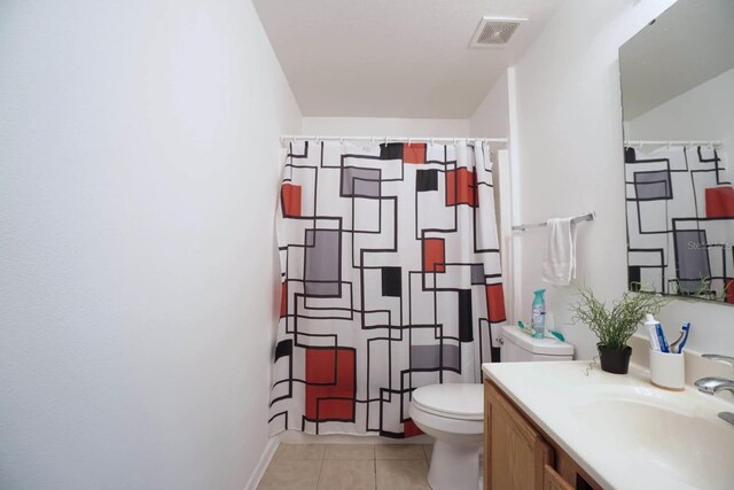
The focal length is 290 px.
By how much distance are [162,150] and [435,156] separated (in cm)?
147

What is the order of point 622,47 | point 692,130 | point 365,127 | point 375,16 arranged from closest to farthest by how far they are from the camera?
1. point 692,130
2. point 622,47
3. point 375,16
4. point 365,127

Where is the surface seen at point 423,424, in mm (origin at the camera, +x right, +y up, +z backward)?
(272, -858, -1372)

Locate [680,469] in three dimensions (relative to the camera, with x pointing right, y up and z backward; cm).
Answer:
(70, -50, -64)

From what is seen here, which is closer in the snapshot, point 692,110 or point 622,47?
point 692,110

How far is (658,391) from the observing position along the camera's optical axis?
800mm

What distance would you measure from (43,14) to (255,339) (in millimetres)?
1325

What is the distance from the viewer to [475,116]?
236 cm

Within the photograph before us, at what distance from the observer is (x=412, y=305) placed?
5.77ft

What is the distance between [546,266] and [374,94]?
5.35 feet

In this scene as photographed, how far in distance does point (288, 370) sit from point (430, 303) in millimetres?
956

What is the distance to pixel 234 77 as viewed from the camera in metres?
1.21

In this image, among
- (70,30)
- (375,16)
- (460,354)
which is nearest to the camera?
(70,30)

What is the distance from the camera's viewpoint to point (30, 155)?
1.59 ft

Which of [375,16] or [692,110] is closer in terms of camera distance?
[692,110]

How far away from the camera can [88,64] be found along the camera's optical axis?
57 centimetres

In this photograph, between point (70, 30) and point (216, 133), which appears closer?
point (70, 30)

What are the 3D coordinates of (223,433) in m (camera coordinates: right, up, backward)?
(-0.57, -0.75, -1.14)

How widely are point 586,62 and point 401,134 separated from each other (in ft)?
4.70

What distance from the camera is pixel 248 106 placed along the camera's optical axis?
1.36 m

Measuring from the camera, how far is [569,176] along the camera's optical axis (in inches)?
52.1

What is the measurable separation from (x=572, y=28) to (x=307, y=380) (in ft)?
7.44

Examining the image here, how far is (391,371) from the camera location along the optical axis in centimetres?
175
